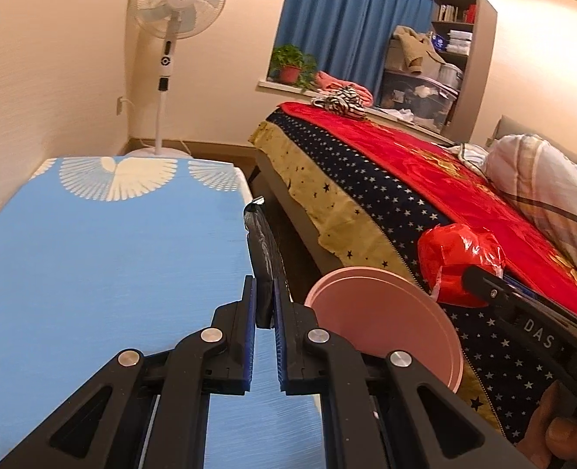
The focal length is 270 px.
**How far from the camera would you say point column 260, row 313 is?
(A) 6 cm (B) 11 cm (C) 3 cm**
B

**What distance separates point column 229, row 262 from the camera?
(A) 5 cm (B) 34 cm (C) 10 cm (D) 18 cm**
B

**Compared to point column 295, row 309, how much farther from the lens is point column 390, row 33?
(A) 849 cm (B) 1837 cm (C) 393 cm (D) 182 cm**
D

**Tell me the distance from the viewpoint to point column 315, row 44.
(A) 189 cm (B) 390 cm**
A

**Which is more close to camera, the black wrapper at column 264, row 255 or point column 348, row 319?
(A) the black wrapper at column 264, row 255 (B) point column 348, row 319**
A

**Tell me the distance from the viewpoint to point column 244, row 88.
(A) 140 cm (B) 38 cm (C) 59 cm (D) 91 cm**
A

